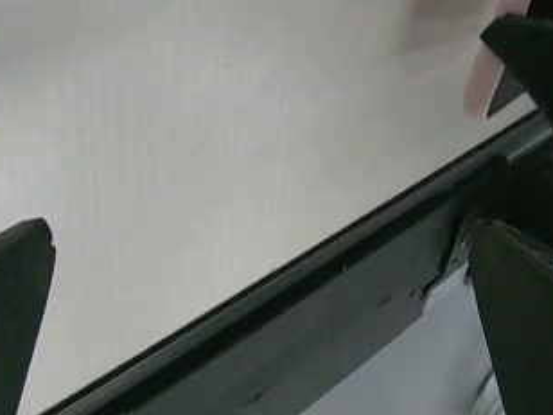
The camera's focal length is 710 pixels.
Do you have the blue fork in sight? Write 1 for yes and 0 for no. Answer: 0
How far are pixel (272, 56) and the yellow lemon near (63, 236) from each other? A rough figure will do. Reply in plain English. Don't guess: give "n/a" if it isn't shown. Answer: n/a
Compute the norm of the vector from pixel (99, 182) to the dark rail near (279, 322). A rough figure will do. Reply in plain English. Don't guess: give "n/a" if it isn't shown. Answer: The distance is about 18 cm.
